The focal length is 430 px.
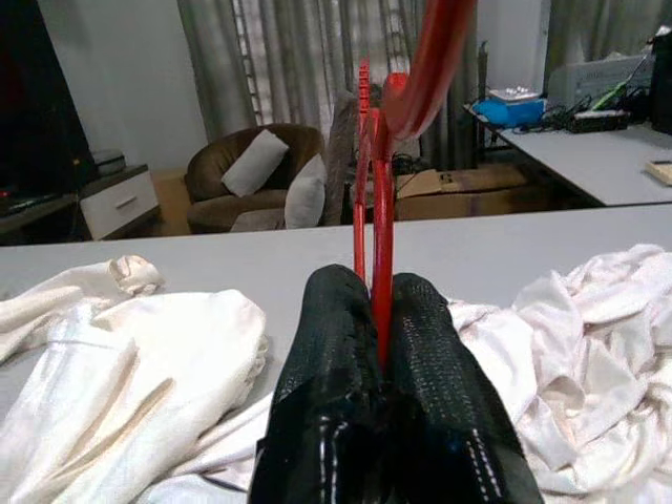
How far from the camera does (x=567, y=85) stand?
120.6cm

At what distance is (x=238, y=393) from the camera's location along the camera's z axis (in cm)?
33.4

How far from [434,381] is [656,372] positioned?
34.5 centimetres

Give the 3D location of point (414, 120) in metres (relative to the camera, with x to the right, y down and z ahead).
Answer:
(0.013, -0.021, 0.067)

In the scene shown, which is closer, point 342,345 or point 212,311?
point 342,345

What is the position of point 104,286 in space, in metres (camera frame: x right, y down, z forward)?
(-0.322, 0.048, 0.595)

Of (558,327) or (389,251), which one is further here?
(558,327)

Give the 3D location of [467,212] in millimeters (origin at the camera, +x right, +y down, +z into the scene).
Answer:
(417, -121, 1329)

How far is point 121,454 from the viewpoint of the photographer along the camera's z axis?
10.97 inches

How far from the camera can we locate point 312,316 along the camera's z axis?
7.4cm

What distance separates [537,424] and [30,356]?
0.535 meters

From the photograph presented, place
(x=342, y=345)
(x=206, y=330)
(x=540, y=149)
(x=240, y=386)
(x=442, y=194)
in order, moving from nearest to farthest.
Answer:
1. (x=342, y=345)
2. (x=240, y=386)
3. (x=206, y=330)
4. (x=540, y=149)
5. (x=442, y=194)

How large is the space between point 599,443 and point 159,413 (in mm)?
291

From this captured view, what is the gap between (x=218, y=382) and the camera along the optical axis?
0.318m

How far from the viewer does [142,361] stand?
1.234ft

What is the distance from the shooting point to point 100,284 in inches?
23.50

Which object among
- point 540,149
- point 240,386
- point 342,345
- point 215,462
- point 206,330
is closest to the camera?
point 342,345

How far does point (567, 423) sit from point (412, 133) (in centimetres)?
28.2

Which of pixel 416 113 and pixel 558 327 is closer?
pixel 416 113

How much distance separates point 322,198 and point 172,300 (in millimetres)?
974

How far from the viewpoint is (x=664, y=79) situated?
1.011 metres

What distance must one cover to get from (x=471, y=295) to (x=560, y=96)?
104.0 cm

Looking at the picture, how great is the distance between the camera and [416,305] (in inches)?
3.12
